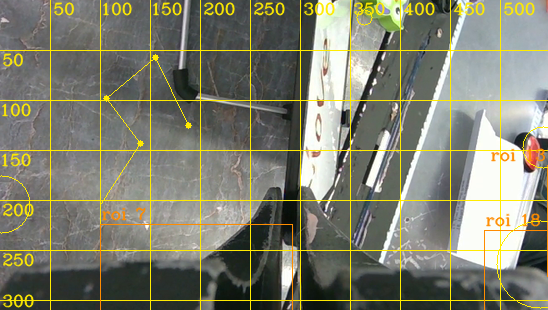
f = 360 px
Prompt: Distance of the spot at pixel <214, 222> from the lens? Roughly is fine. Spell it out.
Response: twelve inches

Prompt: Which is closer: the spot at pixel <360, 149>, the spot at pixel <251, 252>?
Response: the spot at pixel <251, 252>

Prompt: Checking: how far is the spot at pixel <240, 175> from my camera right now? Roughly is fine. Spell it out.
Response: twelve inches

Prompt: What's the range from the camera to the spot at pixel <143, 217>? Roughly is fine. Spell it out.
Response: ten inches

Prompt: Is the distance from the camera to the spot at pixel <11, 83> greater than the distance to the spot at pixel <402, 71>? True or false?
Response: false

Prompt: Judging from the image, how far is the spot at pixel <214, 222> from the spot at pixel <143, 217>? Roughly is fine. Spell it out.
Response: two inches

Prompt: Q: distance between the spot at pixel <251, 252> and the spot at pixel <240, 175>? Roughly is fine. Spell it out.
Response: nine inches

